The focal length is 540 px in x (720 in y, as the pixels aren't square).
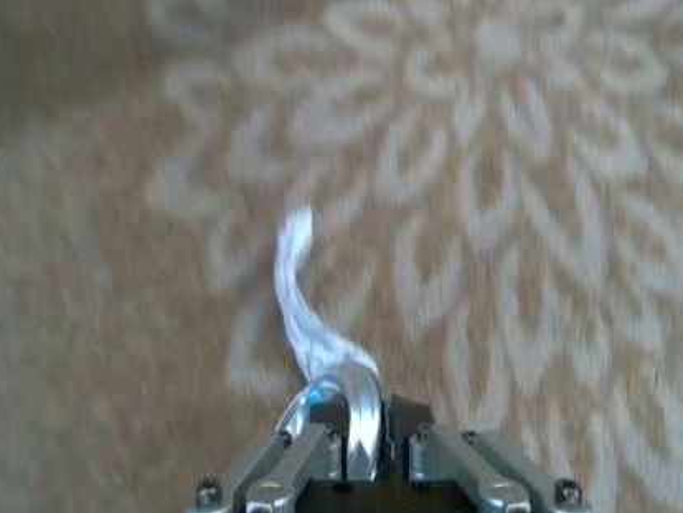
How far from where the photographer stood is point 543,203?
0.28 m

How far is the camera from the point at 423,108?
29.9cm

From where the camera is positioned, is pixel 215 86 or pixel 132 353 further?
pixel 215 86

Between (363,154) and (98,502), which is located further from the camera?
(363,154)

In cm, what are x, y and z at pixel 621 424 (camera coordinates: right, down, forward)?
(13.2, 5.9, 25.2)

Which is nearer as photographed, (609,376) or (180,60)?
(609,376)

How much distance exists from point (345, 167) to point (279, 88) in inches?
2.09

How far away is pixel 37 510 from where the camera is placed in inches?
9.56

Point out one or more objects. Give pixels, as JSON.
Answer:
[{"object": "thin white crumpled strip", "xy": [289, 286]}]

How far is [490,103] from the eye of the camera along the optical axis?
0.30 meters

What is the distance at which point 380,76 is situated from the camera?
1.000ft

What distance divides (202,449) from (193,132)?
0.419 feet

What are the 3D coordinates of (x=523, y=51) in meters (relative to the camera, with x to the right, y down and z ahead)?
(0.106, -0.090, 0.310)

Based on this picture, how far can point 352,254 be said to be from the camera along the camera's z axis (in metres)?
0.28

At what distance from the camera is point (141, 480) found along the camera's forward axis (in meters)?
0.25

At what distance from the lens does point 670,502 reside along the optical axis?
9.56 inches

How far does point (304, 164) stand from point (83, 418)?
0.14 m
